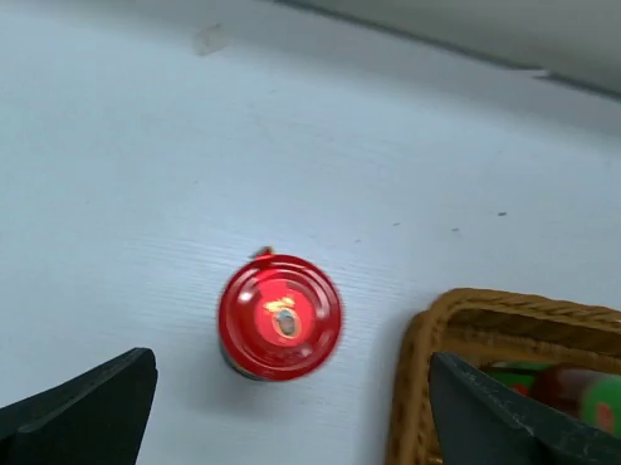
The wicker tray at 480,326 lies roughly 29.4 centimetres from the fingertips.
